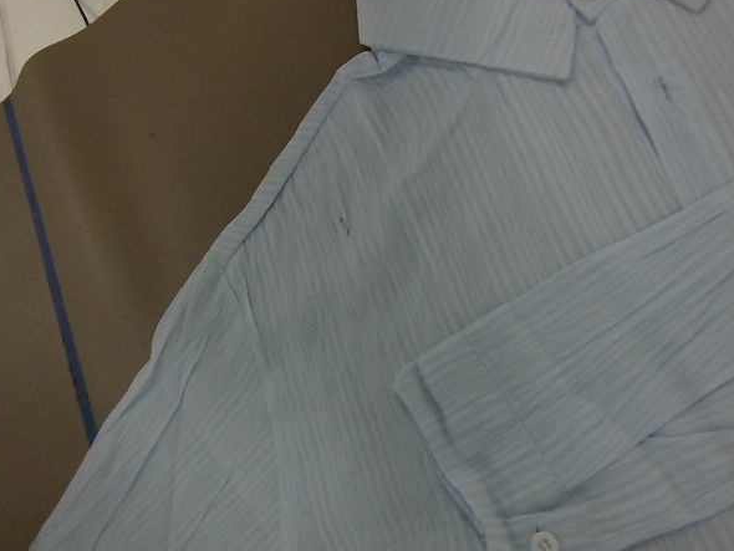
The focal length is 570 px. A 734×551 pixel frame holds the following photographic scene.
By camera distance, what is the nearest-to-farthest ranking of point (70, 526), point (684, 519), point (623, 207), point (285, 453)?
1. point (684, 519)
2. point (623, 207)
3. point (285, 453)
4. point (70, 526)

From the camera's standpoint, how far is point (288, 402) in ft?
1.087

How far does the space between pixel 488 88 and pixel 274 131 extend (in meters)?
0.133

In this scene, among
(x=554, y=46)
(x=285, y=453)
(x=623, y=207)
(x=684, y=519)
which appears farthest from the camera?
(x=285, y=453)

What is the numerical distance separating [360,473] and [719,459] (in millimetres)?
169

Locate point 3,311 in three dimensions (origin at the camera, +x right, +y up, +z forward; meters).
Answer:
(-0.279, -0.028, 0.440)

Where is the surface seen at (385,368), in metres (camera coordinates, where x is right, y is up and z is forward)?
(0.010, -0.050, 0.308)

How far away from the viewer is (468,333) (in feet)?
0.962

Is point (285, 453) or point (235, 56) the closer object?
point (285, 453)

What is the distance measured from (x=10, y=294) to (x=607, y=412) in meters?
0.423

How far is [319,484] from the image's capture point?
0.317m

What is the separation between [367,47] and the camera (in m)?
0.339

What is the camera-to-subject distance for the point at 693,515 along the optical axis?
244 millimetres

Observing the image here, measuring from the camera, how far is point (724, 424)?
9.62 inches

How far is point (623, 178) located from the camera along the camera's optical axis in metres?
0.274

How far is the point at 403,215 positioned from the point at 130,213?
202 millimetres

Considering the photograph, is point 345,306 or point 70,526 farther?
point 70,526

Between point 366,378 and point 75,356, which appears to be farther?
point 75,356

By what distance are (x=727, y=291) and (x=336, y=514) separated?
221 millimetres

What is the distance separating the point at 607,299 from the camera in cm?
26.9

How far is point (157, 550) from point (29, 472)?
12.6cm

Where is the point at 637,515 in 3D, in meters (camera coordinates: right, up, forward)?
(0.120, -0.106, 0.253)

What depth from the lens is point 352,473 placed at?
0.309 meters
